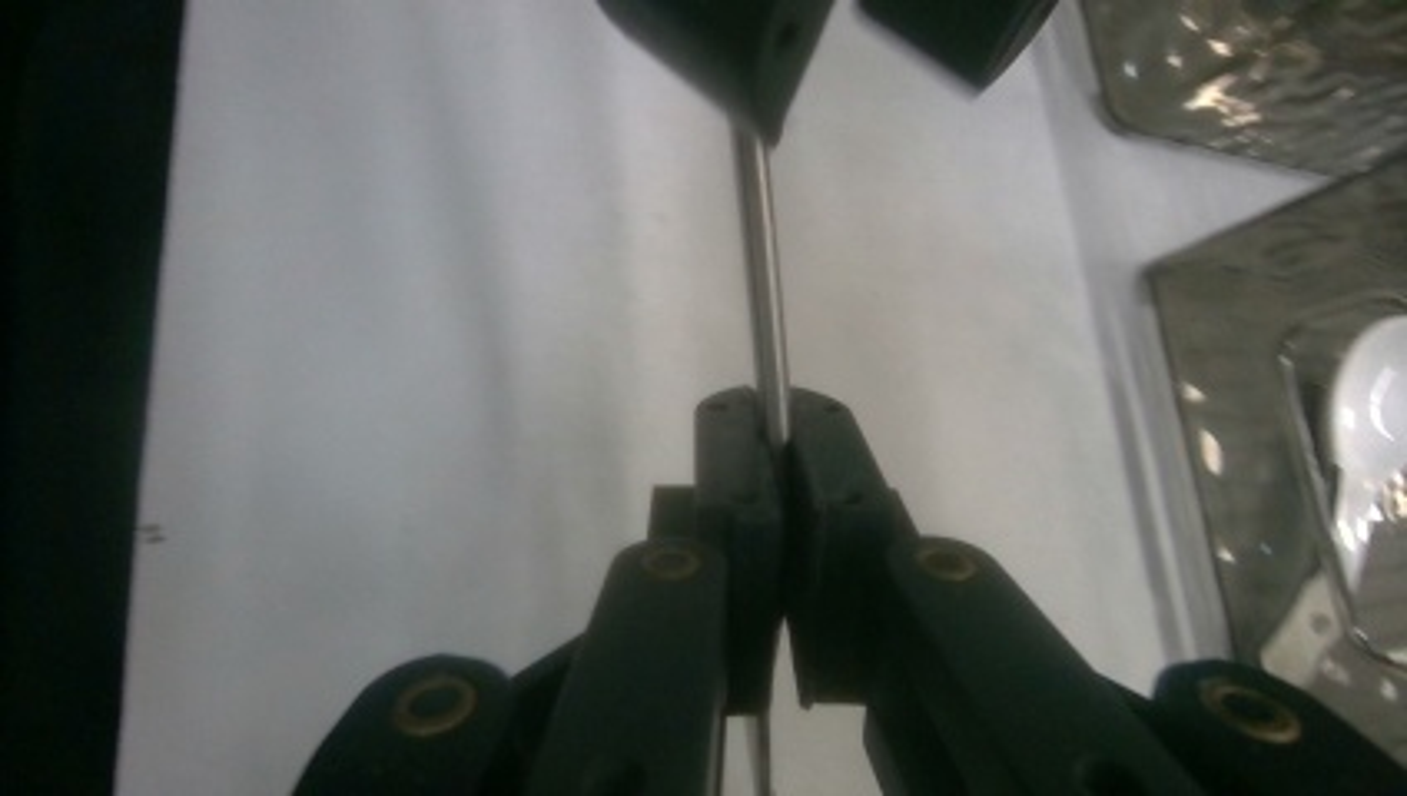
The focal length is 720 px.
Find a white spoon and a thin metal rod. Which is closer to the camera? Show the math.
White spoon: at (1368, 379), depth ≈ 16.9 cm
Thin metal rod: at (774, 399), depth ≈ 9.2 cm
Compare the depths: 9.2 < 16.9
Closer to the camera: thin metal rod
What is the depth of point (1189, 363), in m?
0.207
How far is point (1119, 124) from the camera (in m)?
0.232
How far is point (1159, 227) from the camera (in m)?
0.233
